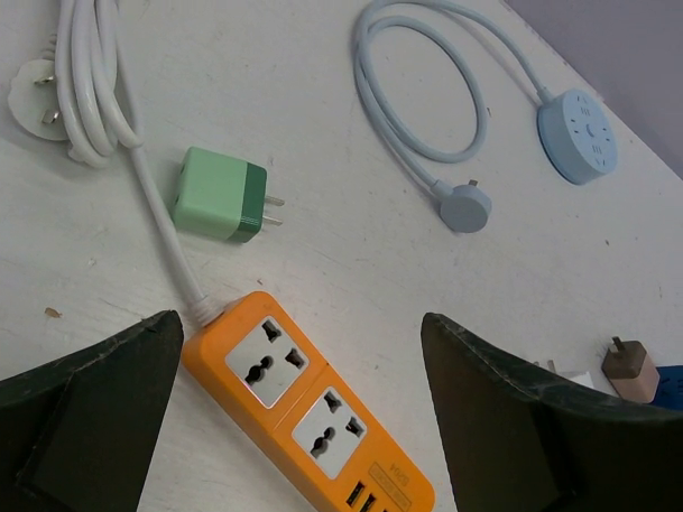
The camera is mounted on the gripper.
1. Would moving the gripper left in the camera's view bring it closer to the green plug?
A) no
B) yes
B) yes
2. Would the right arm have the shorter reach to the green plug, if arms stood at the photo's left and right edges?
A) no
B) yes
A) no
